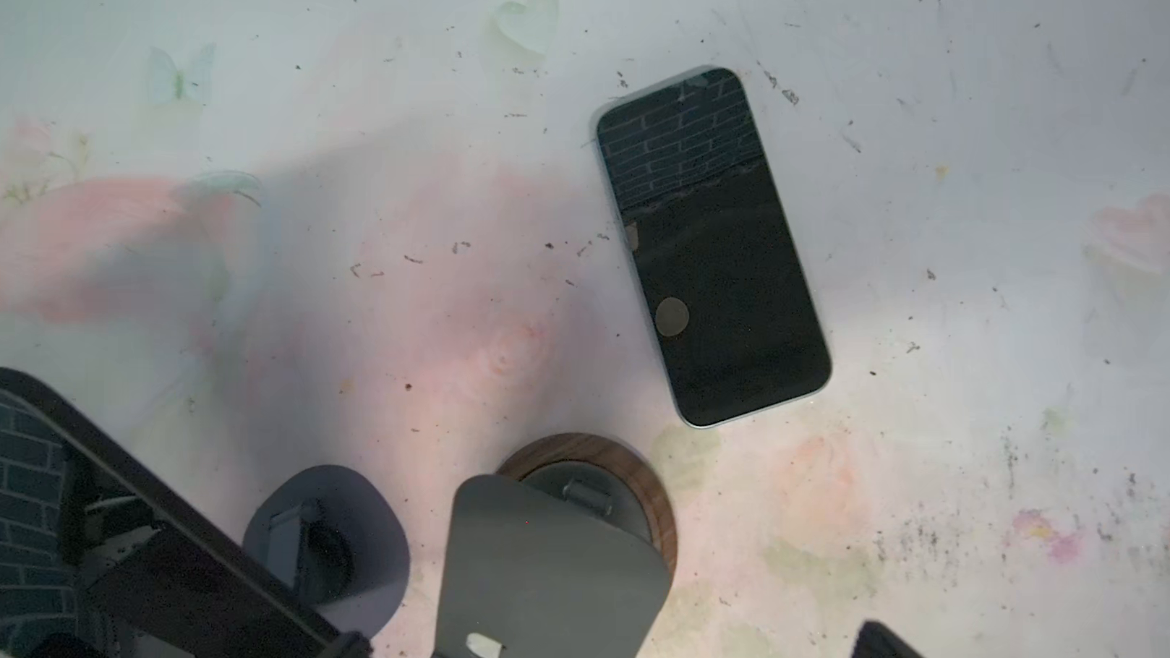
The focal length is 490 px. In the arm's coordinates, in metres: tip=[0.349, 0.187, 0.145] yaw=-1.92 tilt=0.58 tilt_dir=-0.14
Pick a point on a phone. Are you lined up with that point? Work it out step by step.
Phone: pixel (716, 264)
Spot straight below the gripper: (622, 578)
Offset right in the picture ≈ 0.037 m
Offset up in the picture ≈ 0.109 m
Picture right, in the arm's axes = (cos(yaw), sin(yaw)) = (cos(-1.92), sin(-1.92)) = (-0.342, -0.940)
Picture up, in the arm's axes = (-sin(yaw), cos(yaw)) = (0.940, -0.342)
Move = offset right × picture right + offset up × picture up = 0.037 × (-0.342, -0.940) + 0.109 × (0.940, -0.342) = (0.090, -0.072) m
Target = tip + move = (0.349, 0.187) + (0.090, -0.072) = (0.439, 0.115) m
Length of the move = √(0.090² + (-0.072)²) = 0.115 m
Lined up (within 0.02 m)? 0.115 ≥ 0.02, so no
